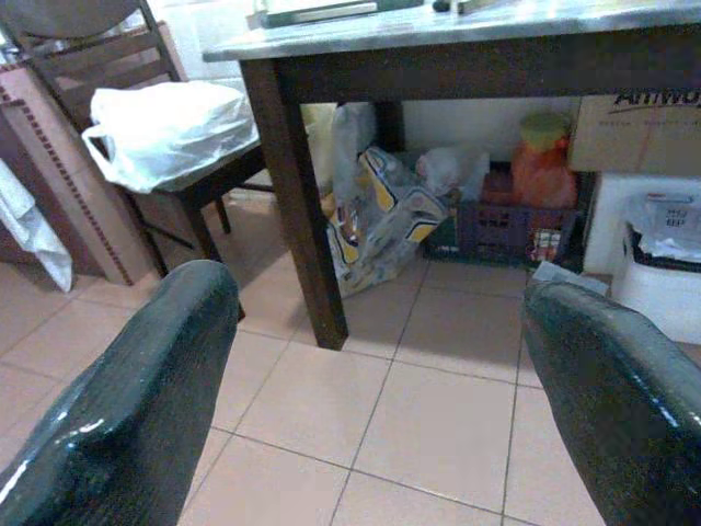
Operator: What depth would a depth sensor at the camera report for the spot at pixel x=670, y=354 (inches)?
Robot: 2.6in
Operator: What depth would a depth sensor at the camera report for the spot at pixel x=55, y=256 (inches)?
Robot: 55.0in
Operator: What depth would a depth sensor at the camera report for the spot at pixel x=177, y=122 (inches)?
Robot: 39.8in
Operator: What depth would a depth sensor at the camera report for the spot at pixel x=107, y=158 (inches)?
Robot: 40.5in
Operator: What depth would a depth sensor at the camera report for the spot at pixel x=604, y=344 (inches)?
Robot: 2.9in
